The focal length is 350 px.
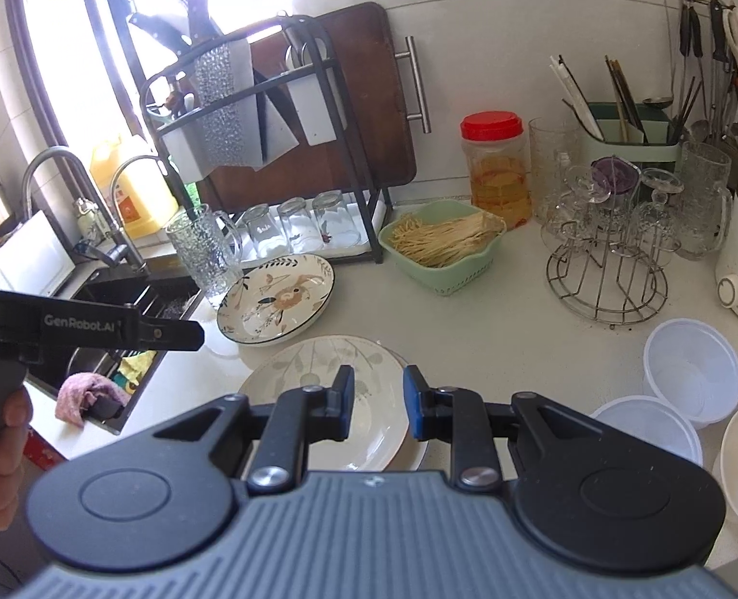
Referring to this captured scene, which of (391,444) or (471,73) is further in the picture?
(471,73)

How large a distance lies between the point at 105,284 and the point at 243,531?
108.9 cm

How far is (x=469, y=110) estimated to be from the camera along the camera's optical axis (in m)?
0.476

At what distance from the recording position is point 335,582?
0.113ft

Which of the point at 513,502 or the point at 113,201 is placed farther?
the point at 113,201

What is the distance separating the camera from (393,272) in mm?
497

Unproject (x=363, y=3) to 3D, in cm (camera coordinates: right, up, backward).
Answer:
(-1.1, 42.7, -38.3)

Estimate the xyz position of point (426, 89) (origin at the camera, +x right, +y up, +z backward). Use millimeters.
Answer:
(87, 319, -469)

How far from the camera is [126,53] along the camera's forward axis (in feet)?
1.901

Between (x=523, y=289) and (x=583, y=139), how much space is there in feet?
0.754

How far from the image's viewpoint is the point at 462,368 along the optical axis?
13.80 inches

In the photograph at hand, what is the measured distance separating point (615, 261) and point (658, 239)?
77 millimetres

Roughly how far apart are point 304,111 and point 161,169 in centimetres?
64.7

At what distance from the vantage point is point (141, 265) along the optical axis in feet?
2.529

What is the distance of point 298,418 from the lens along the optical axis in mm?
79

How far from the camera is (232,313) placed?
19.70 inches

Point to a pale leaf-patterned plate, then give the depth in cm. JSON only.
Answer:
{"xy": [317, 371], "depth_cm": 36.8}

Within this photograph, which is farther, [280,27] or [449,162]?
[449,162]
